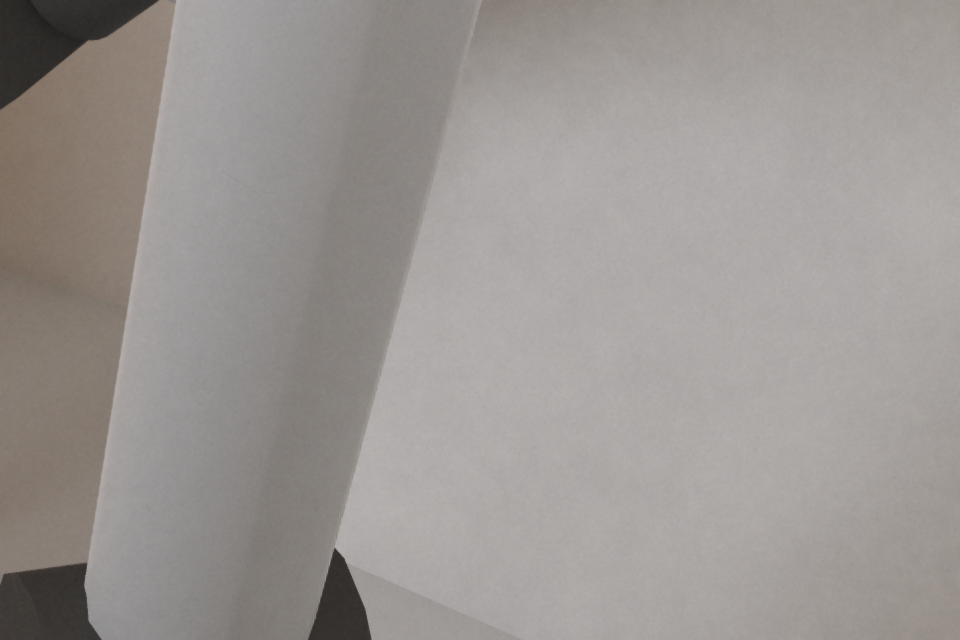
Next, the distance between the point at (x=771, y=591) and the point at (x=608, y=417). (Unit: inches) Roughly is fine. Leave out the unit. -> 3
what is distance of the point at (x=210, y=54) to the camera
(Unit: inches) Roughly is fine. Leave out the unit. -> 14
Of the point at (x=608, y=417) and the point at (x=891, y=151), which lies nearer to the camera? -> point at (x=891, y=151)
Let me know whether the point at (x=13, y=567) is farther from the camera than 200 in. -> No
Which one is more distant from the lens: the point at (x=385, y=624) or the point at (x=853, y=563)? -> point at (x=385, y=624)
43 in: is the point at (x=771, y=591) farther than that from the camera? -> No
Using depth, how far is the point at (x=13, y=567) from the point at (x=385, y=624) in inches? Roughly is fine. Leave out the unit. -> 86
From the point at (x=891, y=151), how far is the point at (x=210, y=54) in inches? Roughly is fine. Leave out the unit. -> 13
